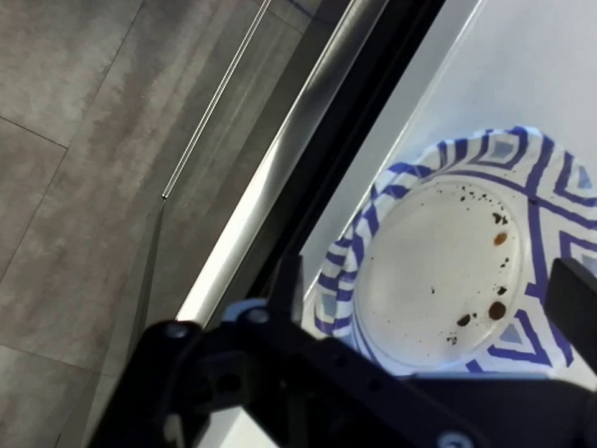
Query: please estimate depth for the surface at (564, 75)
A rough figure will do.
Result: Around 9 inches.
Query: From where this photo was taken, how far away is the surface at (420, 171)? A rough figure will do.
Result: Its depth is about 7 inches.
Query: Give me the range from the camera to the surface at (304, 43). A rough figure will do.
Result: The surface at (304, 43) sits about 11 inches away.
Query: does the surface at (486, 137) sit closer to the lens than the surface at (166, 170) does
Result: Yep.
